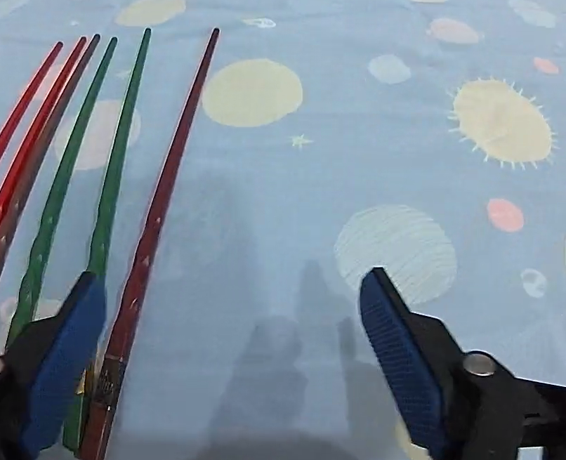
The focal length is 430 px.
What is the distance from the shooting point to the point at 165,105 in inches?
8.44

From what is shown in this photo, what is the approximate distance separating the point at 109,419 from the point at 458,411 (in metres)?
0.11

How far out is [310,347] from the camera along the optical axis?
150 millimetres

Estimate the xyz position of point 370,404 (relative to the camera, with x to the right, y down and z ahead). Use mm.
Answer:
(31, 60, 139)

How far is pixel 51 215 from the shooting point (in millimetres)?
173

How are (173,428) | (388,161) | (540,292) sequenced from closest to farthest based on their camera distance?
(173,428), (540,292), (388,161)

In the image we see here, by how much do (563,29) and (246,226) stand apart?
1.018ft

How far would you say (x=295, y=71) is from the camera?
23.0 centimetres

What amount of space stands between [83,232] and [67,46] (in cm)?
15.8

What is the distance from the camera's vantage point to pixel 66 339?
85 mm

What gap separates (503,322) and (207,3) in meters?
0.27

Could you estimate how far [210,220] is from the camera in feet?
0.58

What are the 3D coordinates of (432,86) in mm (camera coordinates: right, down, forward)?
(86, -77, 225)

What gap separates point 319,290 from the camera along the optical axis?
0.16m

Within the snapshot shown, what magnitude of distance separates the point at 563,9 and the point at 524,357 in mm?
329

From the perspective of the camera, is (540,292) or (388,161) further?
(388,161)

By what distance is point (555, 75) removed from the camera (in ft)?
0.78

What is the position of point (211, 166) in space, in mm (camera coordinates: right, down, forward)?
(-32, -29, 193)

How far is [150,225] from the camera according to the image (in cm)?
17.3

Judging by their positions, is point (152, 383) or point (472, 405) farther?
point (152, 383)

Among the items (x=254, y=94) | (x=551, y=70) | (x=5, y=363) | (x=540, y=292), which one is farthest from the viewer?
(x=551, y=70)

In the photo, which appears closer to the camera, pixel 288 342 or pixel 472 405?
pixel 472 405

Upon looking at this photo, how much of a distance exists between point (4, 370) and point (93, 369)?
0.08 metres
